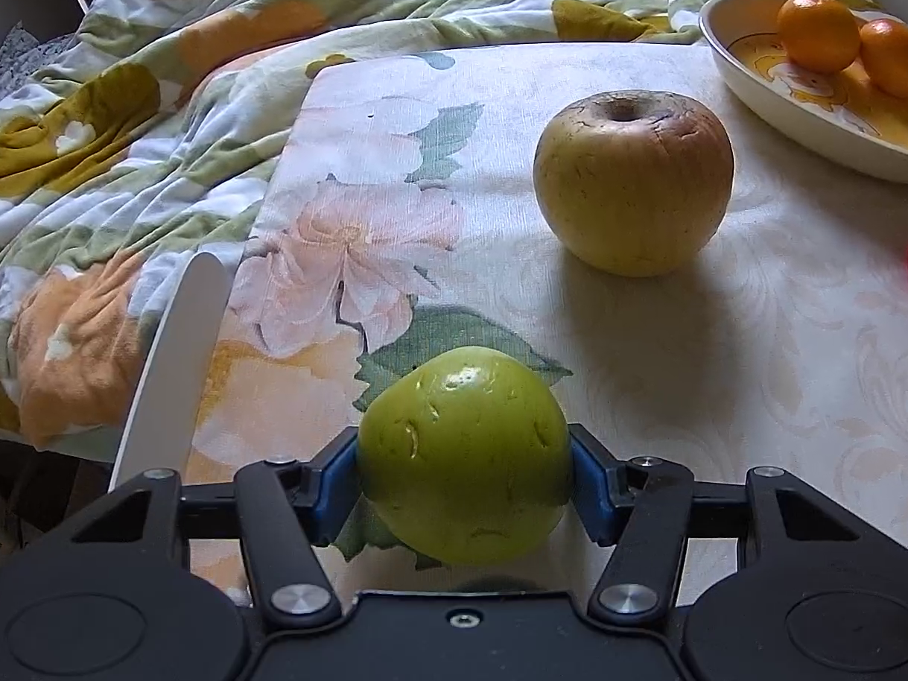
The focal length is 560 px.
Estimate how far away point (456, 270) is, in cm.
21.2
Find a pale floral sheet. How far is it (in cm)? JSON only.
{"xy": [400, 241], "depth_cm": 22.4}
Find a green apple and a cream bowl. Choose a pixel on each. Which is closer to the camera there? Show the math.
Green apple: pixel (462, 449), depth ≈ 11.3 cm
Cream bowl: pixel (735, 16), depth ≈ 29.6 cm
Compare the depths: 11.3 < 29.6
Answer: green apple
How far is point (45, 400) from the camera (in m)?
0.45
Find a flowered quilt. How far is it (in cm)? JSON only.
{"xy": [27, 264], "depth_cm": 53.3}
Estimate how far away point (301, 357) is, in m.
0.19
